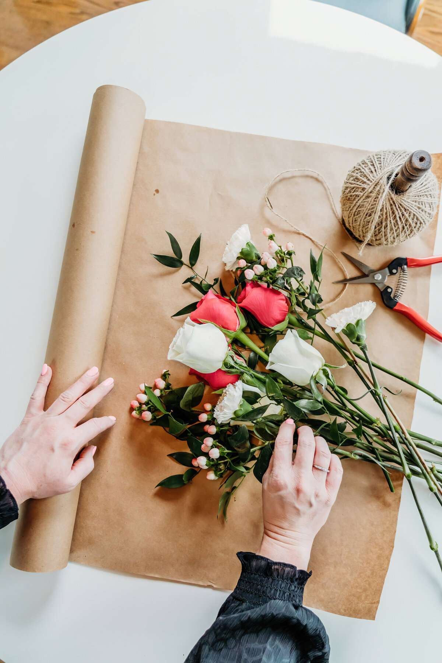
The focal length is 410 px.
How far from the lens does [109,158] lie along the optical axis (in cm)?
76

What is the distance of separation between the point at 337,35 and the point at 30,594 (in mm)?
1223

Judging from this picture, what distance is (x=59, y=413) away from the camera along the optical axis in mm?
713

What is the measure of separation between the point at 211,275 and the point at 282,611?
55 centimetres

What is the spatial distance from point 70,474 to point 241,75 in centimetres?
83

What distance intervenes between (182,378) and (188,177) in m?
0.40

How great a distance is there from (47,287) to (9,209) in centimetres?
18

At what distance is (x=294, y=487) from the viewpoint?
2.00 ft

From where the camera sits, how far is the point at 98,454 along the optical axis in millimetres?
765

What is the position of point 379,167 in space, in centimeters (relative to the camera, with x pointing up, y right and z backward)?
(26, 26, -66)

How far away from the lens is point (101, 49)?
33.3 inches

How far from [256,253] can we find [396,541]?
58 cm

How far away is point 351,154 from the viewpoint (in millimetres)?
808

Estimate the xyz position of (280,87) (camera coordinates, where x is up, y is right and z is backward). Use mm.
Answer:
(495, 121, -832)

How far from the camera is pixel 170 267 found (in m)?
0.80

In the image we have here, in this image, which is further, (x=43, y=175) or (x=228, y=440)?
(x=43, y=175)

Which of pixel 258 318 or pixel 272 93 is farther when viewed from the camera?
pixel 272 93

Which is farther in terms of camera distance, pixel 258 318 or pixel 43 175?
pixel 43 175

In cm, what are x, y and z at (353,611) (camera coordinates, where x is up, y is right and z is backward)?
(-49, 23, -72)

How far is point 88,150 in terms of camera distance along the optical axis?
2.53ft

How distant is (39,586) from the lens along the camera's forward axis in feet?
2.47
